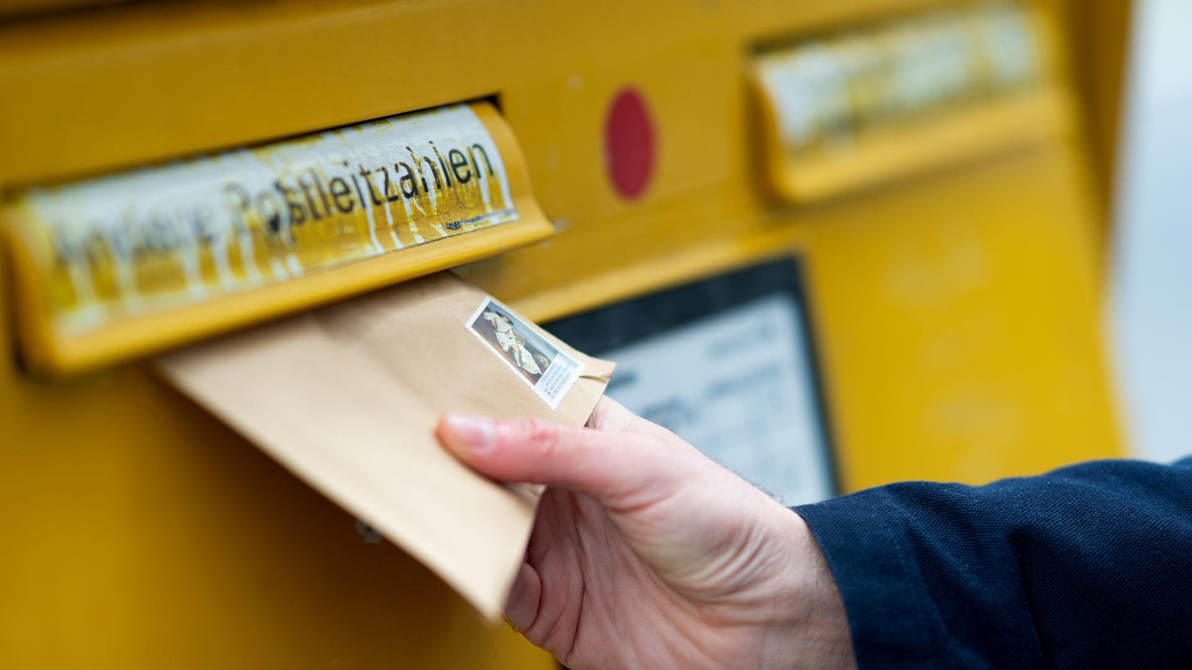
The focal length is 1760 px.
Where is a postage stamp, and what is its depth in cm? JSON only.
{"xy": [524, 350], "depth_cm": 55.0}
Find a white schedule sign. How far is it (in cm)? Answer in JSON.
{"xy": [735, 394], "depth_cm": 68.4}
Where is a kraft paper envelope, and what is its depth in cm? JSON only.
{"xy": [391, 412], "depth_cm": 50.4}
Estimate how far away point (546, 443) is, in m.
0.513
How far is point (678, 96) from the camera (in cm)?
65.5
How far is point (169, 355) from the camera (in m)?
0.480
